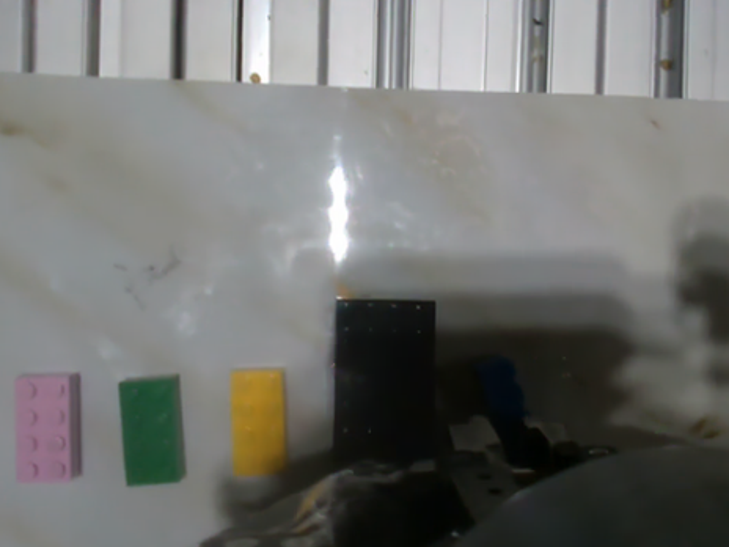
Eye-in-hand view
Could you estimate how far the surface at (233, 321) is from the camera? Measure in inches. 9.0 inches.
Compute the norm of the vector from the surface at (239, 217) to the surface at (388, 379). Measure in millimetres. 70 millimetres.
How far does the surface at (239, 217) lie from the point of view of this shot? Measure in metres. 0.229 metres.
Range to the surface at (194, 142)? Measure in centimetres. 22.8 centimetres.
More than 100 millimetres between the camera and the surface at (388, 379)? Yes.
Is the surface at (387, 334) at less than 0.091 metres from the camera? No.
